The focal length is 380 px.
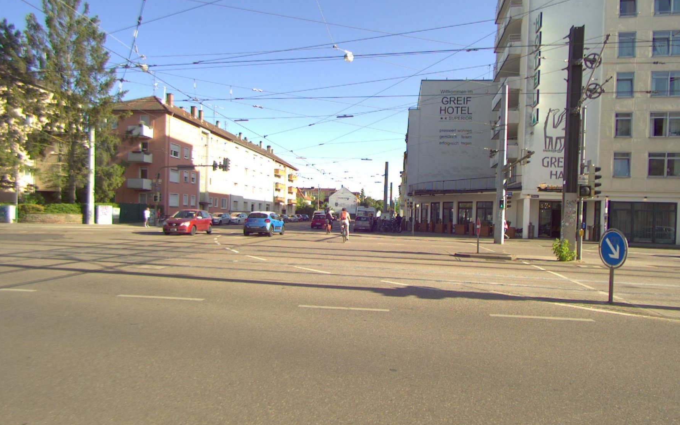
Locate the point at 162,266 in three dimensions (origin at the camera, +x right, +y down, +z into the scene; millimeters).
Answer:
(-4028, 1178, 8695)

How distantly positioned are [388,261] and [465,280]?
2958mm

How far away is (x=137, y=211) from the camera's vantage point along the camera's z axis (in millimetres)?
38806

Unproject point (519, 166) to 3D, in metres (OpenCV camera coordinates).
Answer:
(13.98, -3.42, 29.07)

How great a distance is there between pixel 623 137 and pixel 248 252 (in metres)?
29.0

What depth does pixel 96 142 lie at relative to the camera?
1408 inches

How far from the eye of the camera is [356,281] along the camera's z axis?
7.60 metres

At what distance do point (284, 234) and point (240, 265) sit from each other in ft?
37.5

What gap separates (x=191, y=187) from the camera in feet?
159

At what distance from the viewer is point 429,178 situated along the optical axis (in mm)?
41320

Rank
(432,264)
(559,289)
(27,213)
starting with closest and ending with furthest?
1. (559,289)
2. (432,264)
3. (27,213)

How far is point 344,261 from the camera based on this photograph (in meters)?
10.6

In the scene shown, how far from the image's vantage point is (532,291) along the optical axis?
6912mm

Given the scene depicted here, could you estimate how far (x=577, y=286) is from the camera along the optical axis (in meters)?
7.69

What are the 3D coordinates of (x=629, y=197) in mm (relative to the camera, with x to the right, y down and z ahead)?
(21557, -1054, 27571)

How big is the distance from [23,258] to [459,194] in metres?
33.8

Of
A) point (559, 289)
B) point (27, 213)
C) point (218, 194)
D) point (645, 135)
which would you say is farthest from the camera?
point (218, 194)

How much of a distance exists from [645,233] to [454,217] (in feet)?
49.5

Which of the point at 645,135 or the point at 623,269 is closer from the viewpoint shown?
the point at 623,269

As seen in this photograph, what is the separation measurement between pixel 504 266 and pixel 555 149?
2216cm

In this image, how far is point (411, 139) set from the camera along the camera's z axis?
41851 mm

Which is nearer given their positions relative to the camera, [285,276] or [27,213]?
[285,276]

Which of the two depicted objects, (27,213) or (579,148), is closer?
(579,148)
